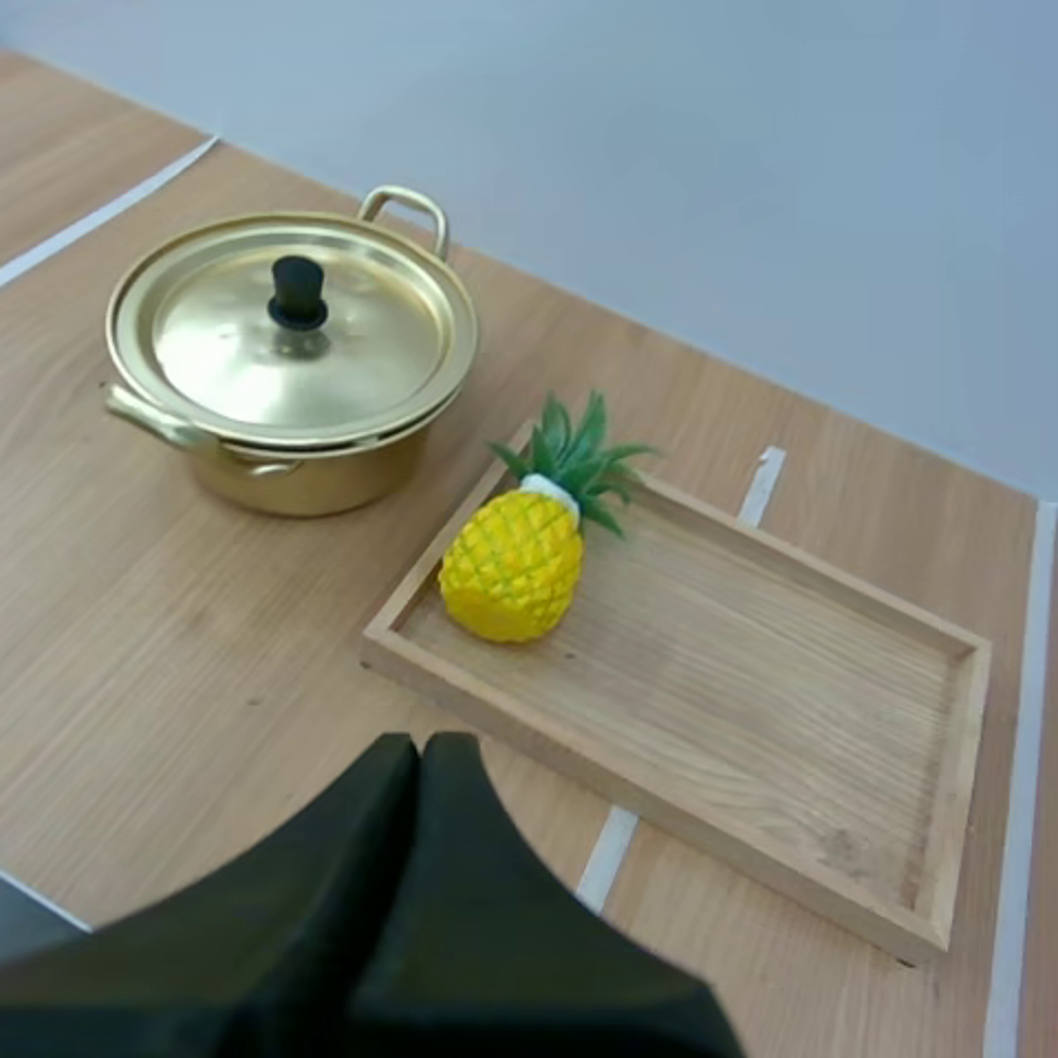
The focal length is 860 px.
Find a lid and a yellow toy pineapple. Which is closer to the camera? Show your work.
Lid: pixel (274, 329), depth ~ 39.4 cm
Yellow toy pineapple: pixel (508, 578), depth ~ 34.9 cm
Depths: 34.9 < 39.4
Closer: yellow toy pineapple
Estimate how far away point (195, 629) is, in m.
0.381
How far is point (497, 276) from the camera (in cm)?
57.2
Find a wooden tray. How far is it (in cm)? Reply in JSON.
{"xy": [776, 710], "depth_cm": 39.4}
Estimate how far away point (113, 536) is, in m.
0.403
